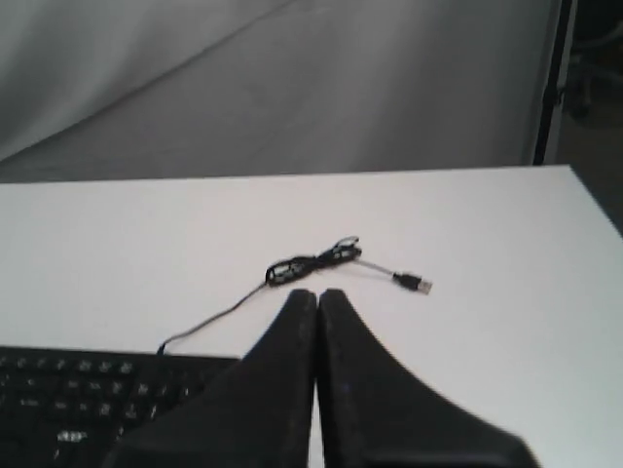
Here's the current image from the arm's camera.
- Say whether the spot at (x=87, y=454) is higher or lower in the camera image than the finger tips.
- In the camera image, the spot at (x=87, y=454) appears lower than the finger tips.
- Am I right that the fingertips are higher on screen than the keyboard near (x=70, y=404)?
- Yes.
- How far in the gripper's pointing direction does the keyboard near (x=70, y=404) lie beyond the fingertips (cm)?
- 21.5 cm forward.
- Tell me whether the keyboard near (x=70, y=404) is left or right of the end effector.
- Confirmed: left.
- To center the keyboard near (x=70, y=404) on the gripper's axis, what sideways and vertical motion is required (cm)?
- Move the gripper 19.3 cm left and 20.6 cm down.
